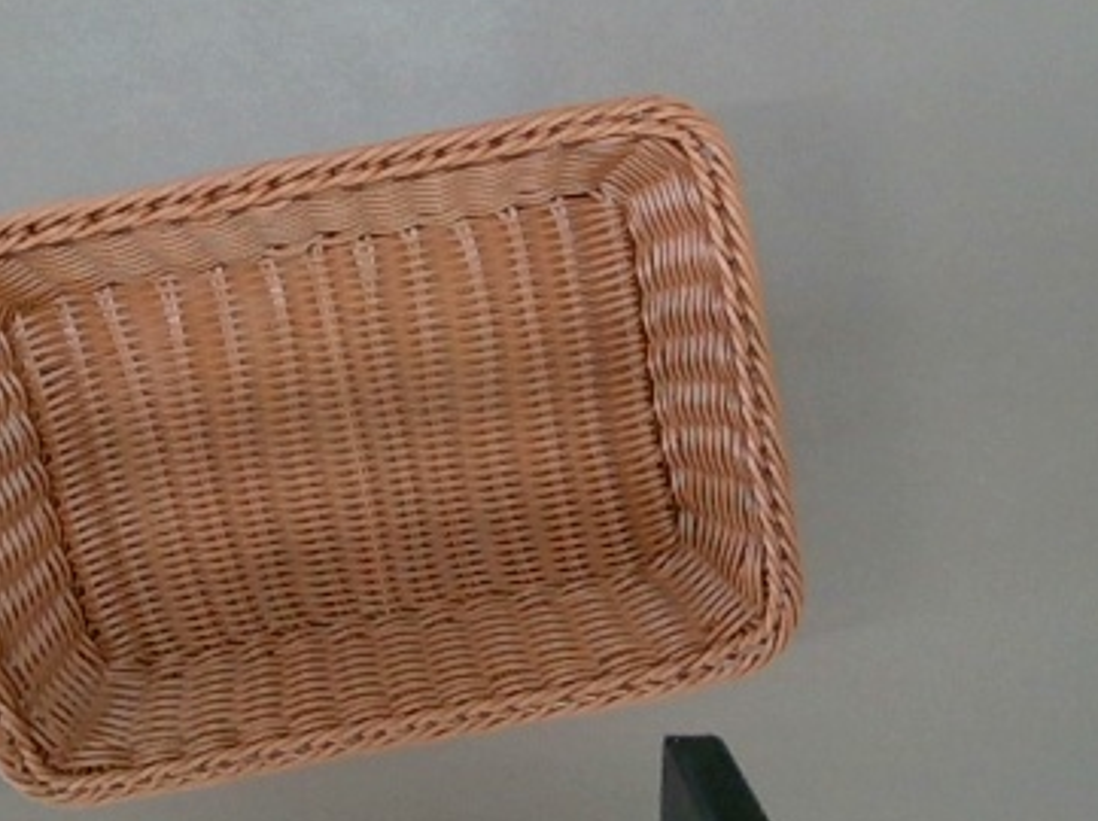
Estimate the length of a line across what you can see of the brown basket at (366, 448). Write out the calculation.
True size ≈ 22.7 cm
Opposite edges: (288, 163), (398, 742)
Size in pixels = √((398 − 288)² + (742 − 163)²) = 589 px
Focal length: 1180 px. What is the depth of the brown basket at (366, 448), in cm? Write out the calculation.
Distance from the camera = focal length × true size / size in pixels = 1180 × 22.7 / 589 = 45.5 cm
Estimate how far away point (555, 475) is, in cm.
50.0
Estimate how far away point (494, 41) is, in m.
0.478
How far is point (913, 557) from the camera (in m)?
0.519
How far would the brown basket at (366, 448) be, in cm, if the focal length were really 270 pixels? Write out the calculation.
Distance from the camera = focal length × true size / size in pixels = 270 × 22.7 / 589 = 10.4 cm
